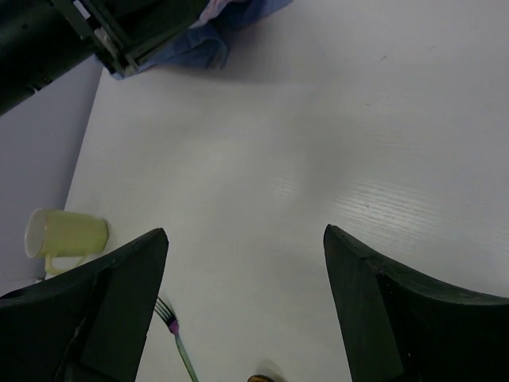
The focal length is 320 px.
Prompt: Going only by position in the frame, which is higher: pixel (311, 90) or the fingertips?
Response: pixel (311, 90)

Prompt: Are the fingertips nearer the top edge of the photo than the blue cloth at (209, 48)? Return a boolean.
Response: false

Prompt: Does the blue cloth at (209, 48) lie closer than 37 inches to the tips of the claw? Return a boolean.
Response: true

